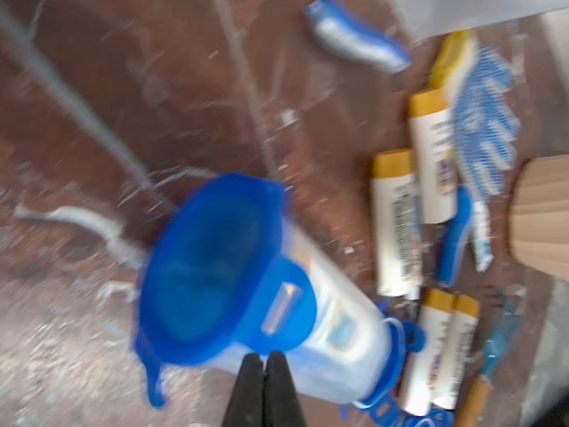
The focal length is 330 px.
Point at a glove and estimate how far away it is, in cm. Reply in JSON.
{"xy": [486, 126], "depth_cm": 39.2}
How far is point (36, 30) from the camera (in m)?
0.145
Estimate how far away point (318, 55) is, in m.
0.239
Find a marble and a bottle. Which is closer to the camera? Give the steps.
Marble: at (81, 32), depth ~ 15.5 cm
Bottle: at (431, 116), depth ~ 29.4 cm
Compare the depths: 15.5 < 29.4
Closer to the camera: marble
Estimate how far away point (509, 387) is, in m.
0.569
